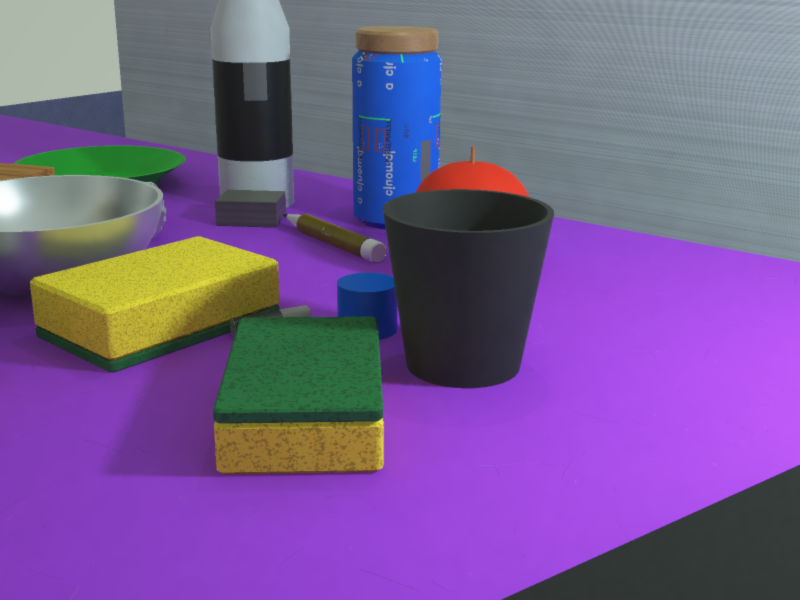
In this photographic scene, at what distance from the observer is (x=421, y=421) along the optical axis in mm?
444

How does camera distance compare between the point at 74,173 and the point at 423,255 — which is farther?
the point at 74,173

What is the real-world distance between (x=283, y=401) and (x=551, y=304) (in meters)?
0.24

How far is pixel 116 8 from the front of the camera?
4.558ft

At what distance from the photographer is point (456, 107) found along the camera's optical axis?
1090 mm

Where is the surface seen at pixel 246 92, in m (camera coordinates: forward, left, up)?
(0.753, 0.116, 0.157)

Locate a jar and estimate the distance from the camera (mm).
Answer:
(393, 115), 703 mm

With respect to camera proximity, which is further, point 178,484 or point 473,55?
point 473,55

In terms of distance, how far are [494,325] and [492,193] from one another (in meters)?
0.08

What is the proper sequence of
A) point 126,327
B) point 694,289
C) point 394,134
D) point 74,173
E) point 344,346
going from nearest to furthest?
point 344,346, point 126,327, point 694,289, point 394,134, point 74,173

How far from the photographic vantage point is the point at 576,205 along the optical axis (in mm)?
1033

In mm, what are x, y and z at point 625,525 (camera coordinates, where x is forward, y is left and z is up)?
(366, -83, -83)

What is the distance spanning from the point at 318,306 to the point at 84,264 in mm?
135

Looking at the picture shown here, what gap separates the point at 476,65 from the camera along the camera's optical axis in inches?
41.76

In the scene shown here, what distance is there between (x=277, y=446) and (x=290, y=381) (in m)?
0.03

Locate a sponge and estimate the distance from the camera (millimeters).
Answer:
(152,301), 497 millimeters

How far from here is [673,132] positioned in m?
0.95

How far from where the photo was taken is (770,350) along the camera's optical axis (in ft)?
1.72

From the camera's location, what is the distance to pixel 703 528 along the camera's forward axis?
34.3cm
